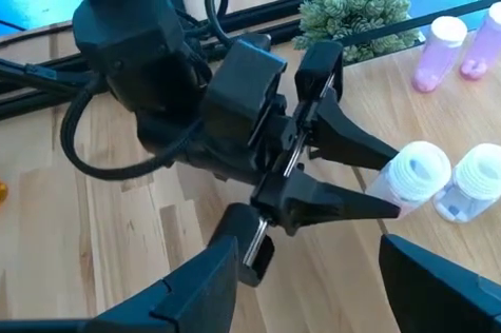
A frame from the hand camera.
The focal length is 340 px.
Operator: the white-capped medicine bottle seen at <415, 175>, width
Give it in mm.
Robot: 32
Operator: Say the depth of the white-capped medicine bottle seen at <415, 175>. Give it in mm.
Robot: 211
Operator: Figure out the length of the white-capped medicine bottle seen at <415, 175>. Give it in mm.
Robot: 46
